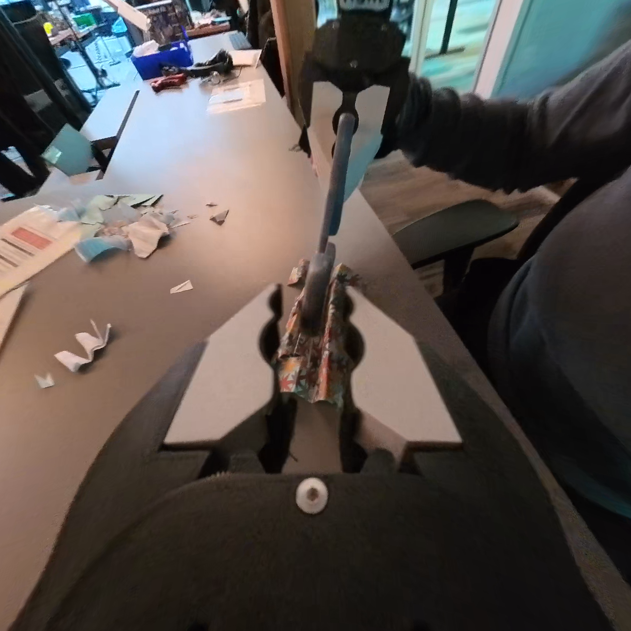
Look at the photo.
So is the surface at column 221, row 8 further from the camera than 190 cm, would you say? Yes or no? Yes
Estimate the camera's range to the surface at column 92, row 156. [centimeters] Its depth is about 90.3 cm.
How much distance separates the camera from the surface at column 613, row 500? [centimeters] It's roughly 27.8 cm from the lens.
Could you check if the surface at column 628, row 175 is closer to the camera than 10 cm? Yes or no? No
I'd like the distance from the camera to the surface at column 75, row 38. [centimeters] That's 327.9 cm.
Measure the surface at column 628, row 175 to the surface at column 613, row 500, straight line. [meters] It's about 0.322 m.
